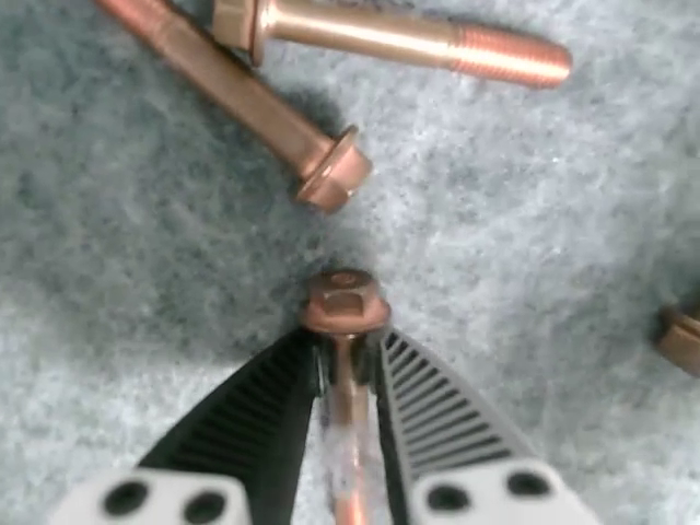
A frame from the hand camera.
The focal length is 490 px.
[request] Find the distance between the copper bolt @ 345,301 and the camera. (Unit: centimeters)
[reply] 10.7cm
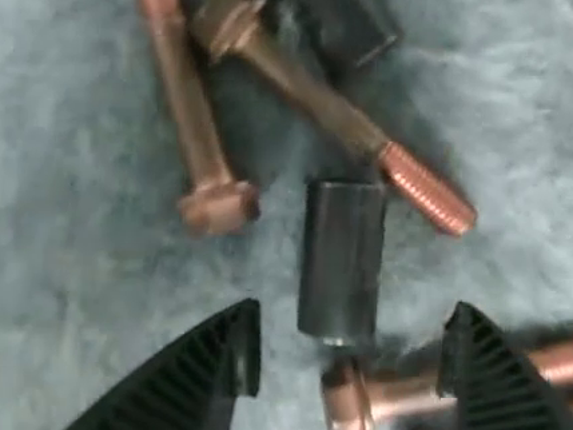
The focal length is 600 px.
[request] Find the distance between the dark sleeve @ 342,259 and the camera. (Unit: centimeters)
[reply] 12.6cm
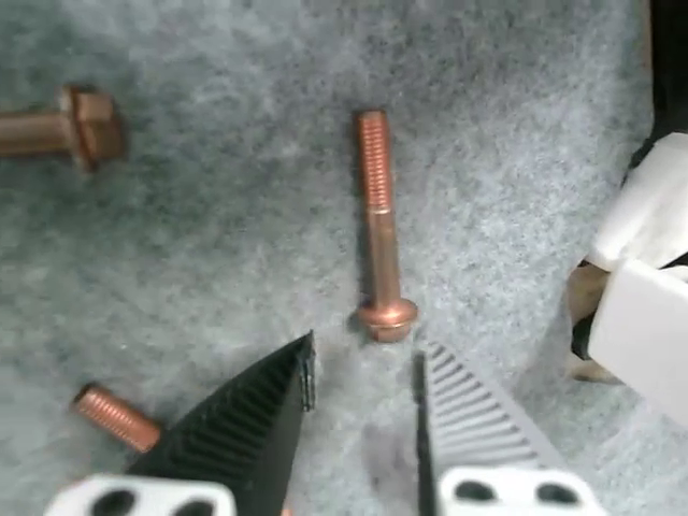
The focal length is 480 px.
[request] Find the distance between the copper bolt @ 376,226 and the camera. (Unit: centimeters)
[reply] 15.0cm
